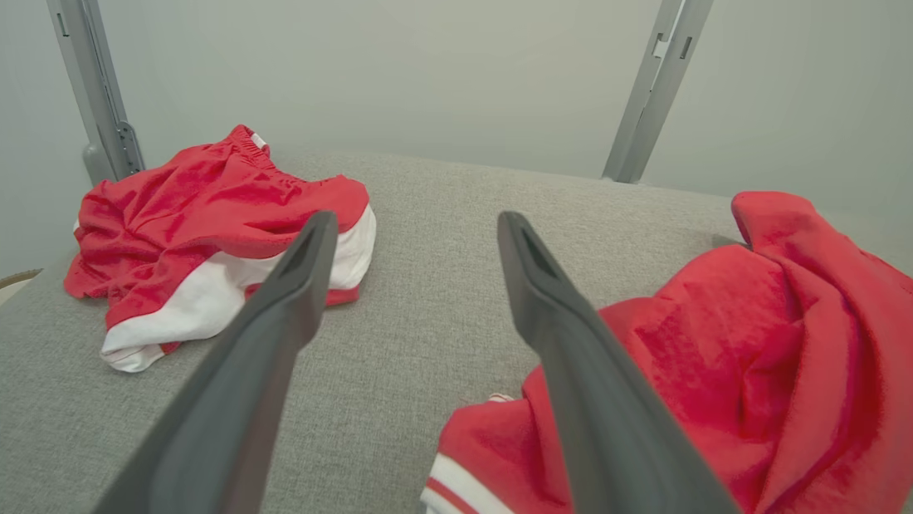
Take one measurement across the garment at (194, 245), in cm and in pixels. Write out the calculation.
Real span ≈ 21.8 cm
Edge pixels: (65, 289), (365, 189)
Apparent span = √((365 - 65)² + (289 - 189)²) = 316 px
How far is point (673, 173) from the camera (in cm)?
73.9
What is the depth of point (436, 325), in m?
0.253
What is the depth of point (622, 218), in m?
0.377
